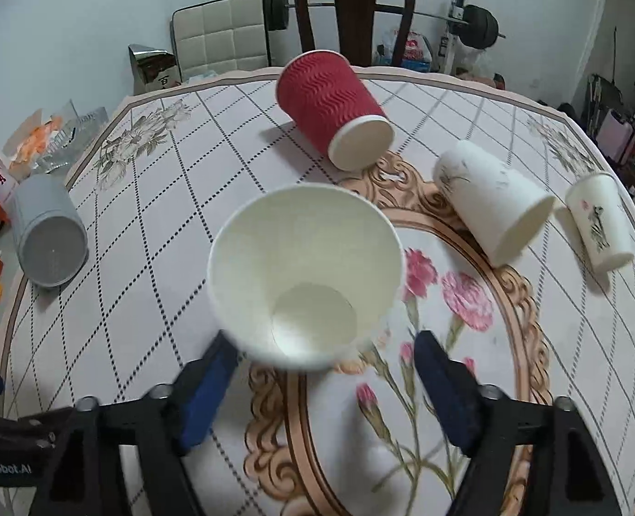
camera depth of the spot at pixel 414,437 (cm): 13.6
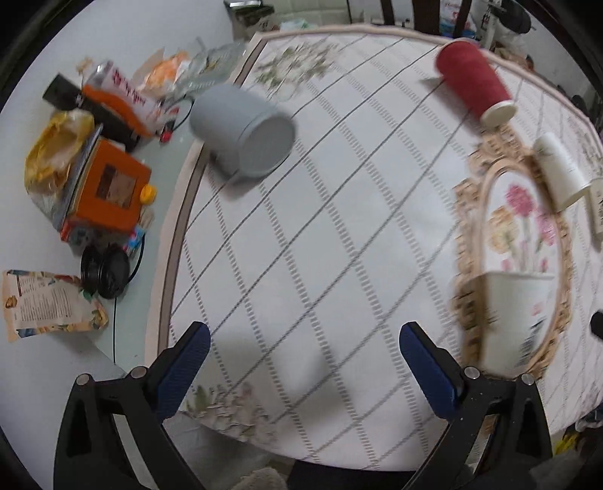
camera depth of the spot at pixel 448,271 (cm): 19.6
